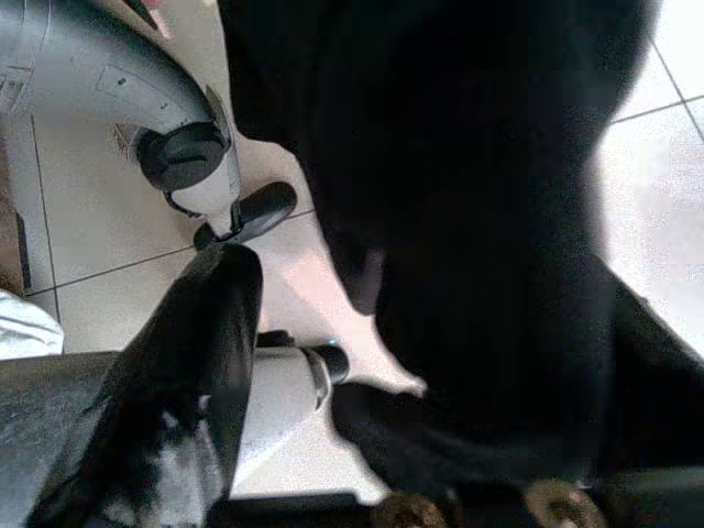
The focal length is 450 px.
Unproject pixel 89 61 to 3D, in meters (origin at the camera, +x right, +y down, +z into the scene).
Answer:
(-0.151, -0.113, 0.241)

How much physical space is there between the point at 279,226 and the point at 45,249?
1.447 feet

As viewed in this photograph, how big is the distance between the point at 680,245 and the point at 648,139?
0.576 feet

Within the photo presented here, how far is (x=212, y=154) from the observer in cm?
37.3

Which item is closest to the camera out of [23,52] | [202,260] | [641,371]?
[641,371]

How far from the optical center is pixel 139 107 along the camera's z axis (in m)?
0.293

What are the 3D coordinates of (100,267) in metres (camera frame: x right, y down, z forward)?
(-0.443, 0.013, 0.744)

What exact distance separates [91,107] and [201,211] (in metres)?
0.211

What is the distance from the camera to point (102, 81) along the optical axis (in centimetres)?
26.0

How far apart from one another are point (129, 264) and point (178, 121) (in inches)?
19.79

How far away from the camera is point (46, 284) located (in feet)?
2.475

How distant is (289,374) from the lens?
30.1cm

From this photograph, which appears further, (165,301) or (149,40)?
(149,40)

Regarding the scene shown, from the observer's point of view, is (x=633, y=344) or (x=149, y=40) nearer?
(x=633, y=344)

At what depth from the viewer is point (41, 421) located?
0.128m

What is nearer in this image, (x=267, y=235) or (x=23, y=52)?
(x=23, y=52)

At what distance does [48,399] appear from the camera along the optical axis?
134 millimetres

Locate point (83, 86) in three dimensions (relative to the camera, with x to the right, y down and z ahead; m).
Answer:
(-0.165, -0.106, 0.257)

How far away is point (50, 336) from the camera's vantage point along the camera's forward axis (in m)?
0.739

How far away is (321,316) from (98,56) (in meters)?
0.489

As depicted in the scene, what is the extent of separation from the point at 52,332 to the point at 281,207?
18.28 inches

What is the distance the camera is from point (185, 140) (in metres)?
0.343

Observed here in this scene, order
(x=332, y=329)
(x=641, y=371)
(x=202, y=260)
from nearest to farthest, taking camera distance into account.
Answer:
(x=641, y=371)
(x=202, y=260)
(x=332, y=329)
